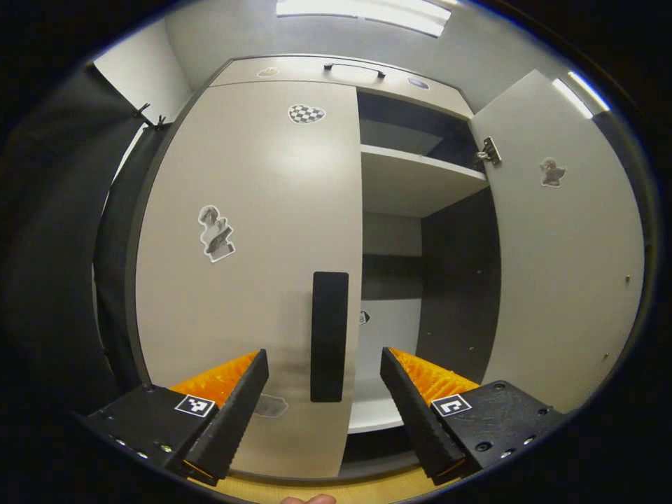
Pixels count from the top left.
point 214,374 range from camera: 0.09 metres
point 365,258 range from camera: 0.51 metres
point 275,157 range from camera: 0.22 metres
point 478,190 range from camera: 0.32 metres
